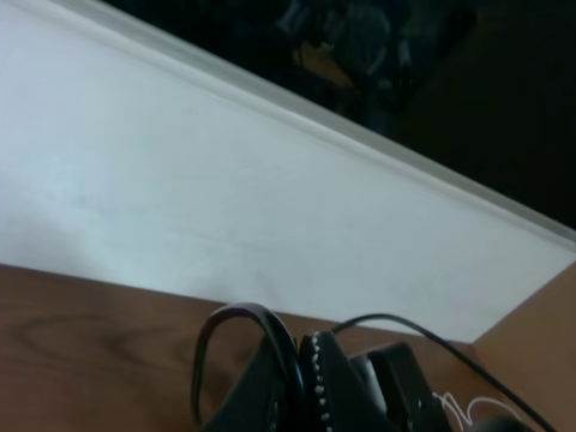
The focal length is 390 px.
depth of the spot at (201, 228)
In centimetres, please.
That's 58.2 centimetres.
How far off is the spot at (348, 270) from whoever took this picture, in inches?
Around 28.4 inches.
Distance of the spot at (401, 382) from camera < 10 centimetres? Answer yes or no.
no
